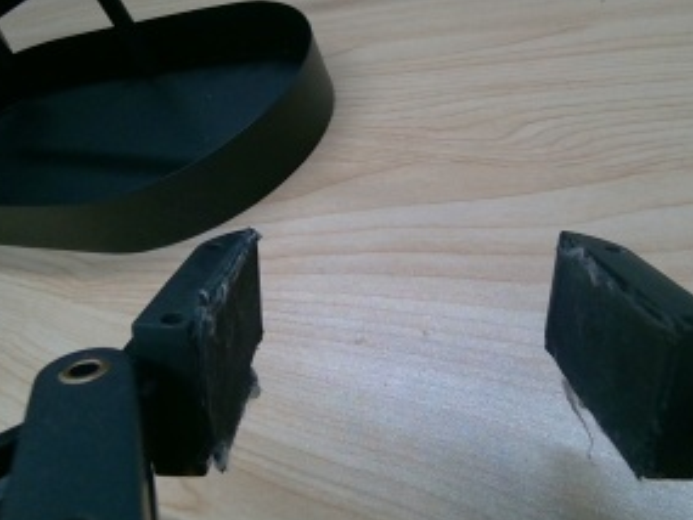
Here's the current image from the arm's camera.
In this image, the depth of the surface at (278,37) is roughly 28.3 cm.
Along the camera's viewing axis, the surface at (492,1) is 27.0 cm out.
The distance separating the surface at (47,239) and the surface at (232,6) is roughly 15.6 cm.
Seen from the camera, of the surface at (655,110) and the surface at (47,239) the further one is the surface at (47,239).
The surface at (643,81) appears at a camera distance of 19.3 cm.
